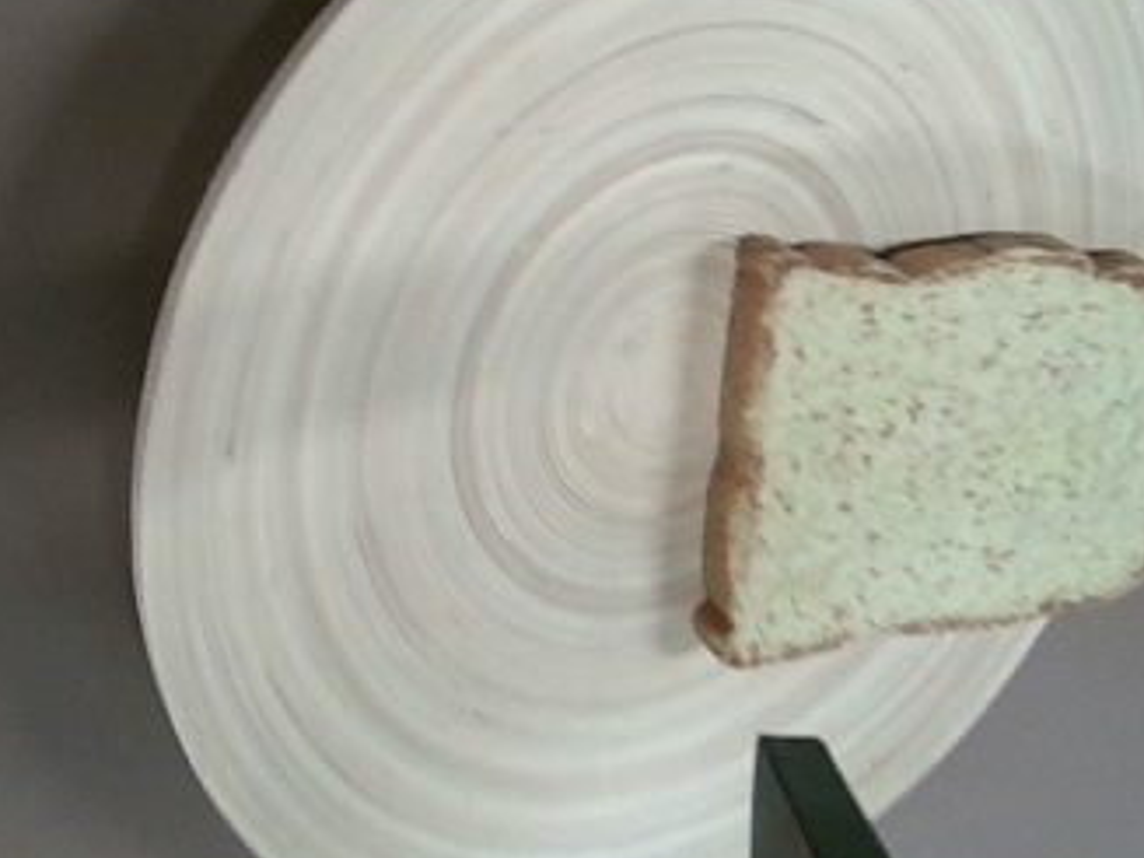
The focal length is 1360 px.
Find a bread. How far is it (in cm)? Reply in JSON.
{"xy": [967, 418], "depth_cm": 36.9}
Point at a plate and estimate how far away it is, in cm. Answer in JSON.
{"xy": [813, 5], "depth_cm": 32.4}
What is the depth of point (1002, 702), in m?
0.501
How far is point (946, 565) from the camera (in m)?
0.380
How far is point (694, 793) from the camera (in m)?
0.389
